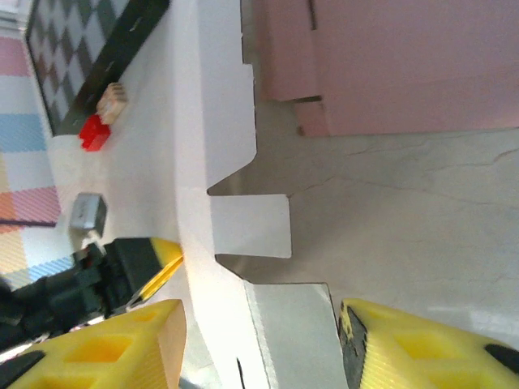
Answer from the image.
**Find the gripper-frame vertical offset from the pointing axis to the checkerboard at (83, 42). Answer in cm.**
up 7.0 cm

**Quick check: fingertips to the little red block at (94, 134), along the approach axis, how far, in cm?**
~37.7 cm

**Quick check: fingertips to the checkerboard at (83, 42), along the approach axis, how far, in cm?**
~34.7 cm

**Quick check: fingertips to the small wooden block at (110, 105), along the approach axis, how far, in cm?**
~35.4 cm

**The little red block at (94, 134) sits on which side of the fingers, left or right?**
left

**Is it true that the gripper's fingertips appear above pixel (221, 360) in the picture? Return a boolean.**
true

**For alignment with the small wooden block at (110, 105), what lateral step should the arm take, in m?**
left 0.193 m

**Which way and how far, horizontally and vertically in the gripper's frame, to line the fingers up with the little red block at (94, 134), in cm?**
left 23.5 cm, down 4.9 cm

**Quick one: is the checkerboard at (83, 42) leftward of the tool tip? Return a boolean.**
true

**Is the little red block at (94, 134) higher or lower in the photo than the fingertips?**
higher

